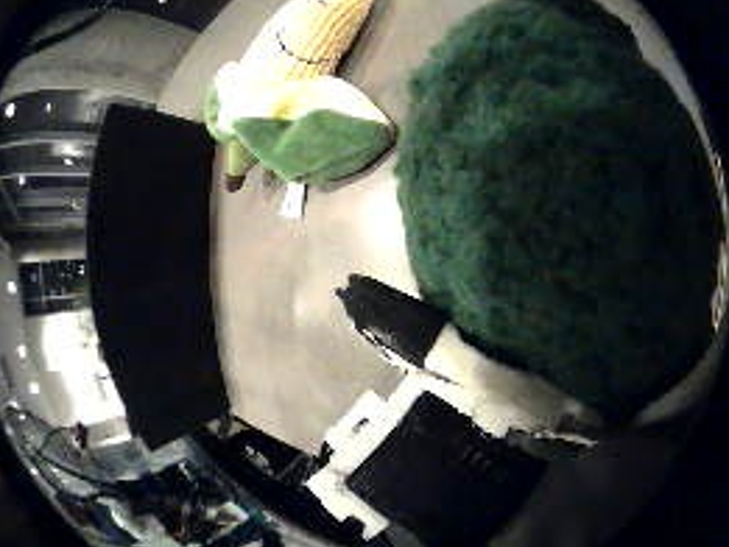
(1) Depth to pixel (227, 327), please.
[A] 106 mm
[B] 54 mm
[C] 210 mm
Solution: [C]
(2) Range to pixel (269, 99)?
[A] 183 mm
[B] 810 mm
[C] 385 mm
[D] 87 mm
Solution: [D]
(3) For this photo, is pixel (205, 375) or pixel (177, 258) closer to the camera?
[A] pixel (205, 375)
[B] pixel (177, 258)
Solution: [B]
(4) depth check: pixel (275, 302) vs pixel (330, 140), which is farther
[A] pixel (275, 302)
[B] pixel (330, 140)
Solution: [A]
(5) the depth at pixel (283, 428)?
[A] 123 mm
[B] 190 mm
[C] 80 mm
[D] 52 mm
Solution: [B]
(6) How far do you reckon pixel (330, 140) is from pixel (283, 428)?
[A] 267 mm
[B] 554 mm
Solution: [A]
(7) How far apart are pixel (177, 258) and pixel (227, 327) in real space, point to point?
[A] 97 mm
[B] 192 mm
Solution: [A]
(8) Based on this photo, what's the distance between pixel (269, 99) and pixel (275, 302)?
[A] 149 mm
[B] 100 mm
Solution: [A]
